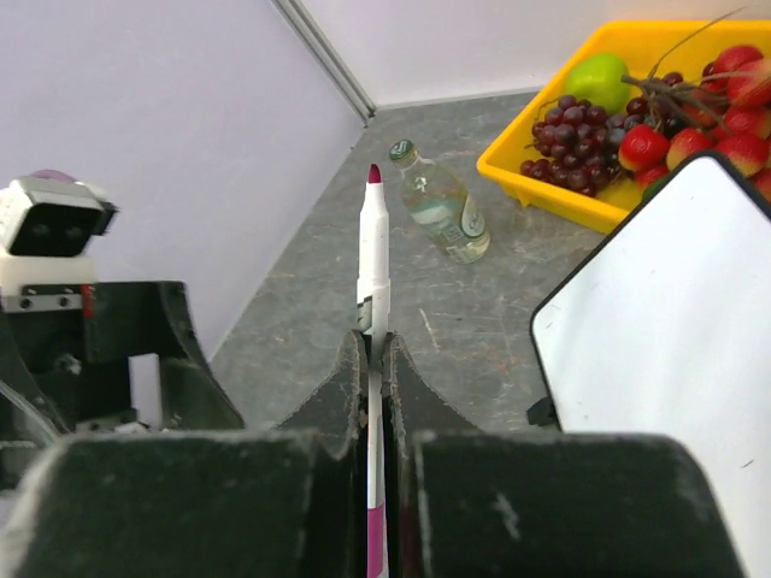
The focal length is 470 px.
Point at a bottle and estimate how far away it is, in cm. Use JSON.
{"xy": [437, 199], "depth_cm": 49.2}
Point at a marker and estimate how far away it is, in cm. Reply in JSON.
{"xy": [374, 288], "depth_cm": 13.9}
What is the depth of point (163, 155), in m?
0.73
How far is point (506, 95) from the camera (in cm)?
70.6
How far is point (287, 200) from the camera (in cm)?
88.9
